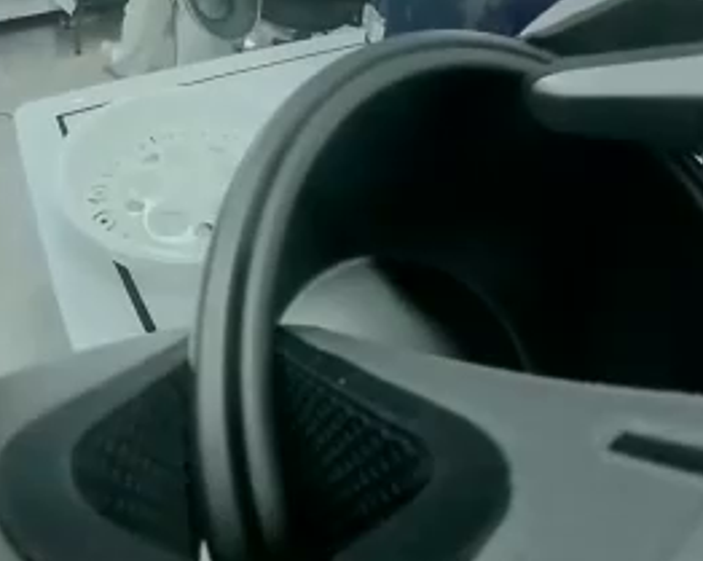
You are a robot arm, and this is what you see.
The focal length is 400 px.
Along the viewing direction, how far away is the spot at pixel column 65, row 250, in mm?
Approximately 267 millimeters.

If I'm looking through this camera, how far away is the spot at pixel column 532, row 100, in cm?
Estimated at 15.1 centimeters.

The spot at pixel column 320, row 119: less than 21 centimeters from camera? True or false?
True.

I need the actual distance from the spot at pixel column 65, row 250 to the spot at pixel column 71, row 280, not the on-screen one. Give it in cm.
About 3.0 centimeters.

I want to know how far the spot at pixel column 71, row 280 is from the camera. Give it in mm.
About 256 millimeters from the camera.

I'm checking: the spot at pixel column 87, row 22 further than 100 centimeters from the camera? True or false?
True.

